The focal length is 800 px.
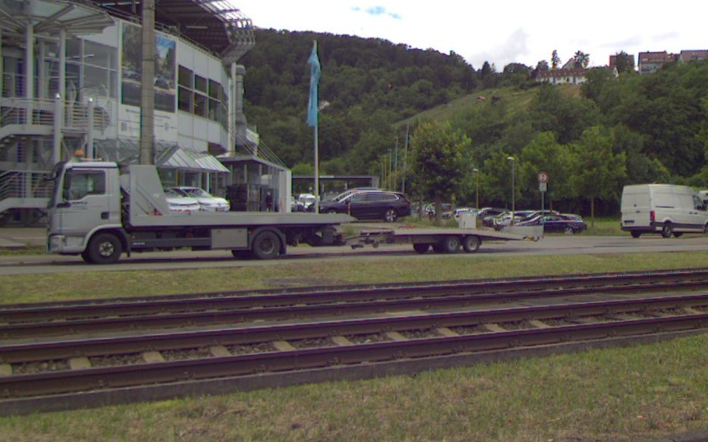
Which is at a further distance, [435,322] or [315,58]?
[315,58]

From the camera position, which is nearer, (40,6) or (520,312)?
(520,312)

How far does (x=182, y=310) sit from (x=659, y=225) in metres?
33.4

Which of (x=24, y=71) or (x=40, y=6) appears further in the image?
(x=40, y=6)

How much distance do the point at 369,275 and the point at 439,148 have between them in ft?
85.0

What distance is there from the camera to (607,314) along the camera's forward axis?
10.0 m

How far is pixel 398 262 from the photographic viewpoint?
15235mm

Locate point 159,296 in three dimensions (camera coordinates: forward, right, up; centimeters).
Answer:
(1124, -263, -99)

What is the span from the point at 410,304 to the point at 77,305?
4.33 m

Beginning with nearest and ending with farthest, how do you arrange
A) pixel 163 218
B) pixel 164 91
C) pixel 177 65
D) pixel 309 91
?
pixel 163 218
pixel 309 91
pixel 164 91
pixel 177 65

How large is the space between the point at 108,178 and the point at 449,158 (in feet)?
67.7

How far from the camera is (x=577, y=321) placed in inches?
332

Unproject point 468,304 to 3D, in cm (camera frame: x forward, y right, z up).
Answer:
(973, 139, -97)

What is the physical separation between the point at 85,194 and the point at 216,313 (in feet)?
38.7

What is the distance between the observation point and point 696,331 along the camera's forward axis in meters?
7.83

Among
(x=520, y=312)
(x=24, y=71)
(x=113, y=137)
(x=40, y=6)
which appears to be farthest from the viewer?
(x=113, y=137)

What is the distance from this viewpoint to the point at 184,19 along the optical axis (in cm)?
5262

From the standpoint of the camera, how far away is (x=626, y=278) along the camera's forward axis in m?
12.8

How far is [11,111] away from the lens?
36052 mm

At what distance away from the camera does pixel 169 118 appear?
4391 cm

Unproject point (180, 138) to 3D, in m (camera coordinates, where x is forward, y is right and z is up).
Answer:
(45.20, -9.59, 4.43)

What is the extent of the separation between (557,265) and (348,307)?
21.5 ft

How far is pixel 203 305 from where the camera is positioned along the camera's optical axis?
11.4 m
